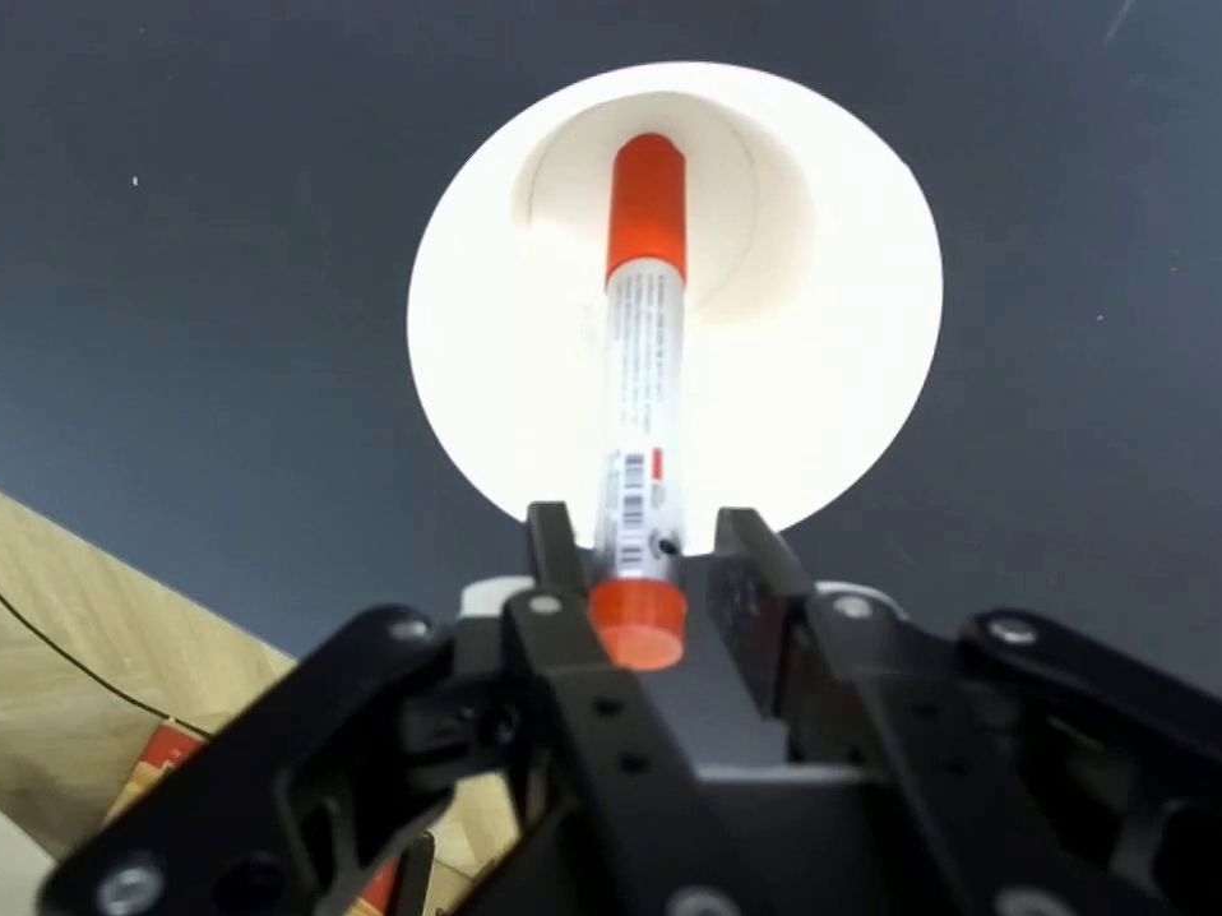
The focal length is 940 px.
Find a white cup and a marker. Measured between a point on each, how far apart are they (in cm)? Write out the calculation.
White cup: pixel (833, 318), depth ≈ 18.1 cm
Marker: pixel (648, 333), depth ≈ 19.2 cm
Gap across the image ≈ 3.4 cm
Depth gap = 19.2 - 18.1 = 1.1 cm
Distance = sqrt(gap across the image^2 + depth gap^2) = sqrt(3.4^2 + 1.1^2) = 3.6 cm
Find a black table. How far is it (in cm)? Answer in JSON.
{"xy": [41, 255], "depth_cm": 28.6}
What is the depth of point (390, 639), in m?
0.117
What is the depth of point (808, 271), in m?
0.194
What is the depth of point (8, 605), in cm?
136.6
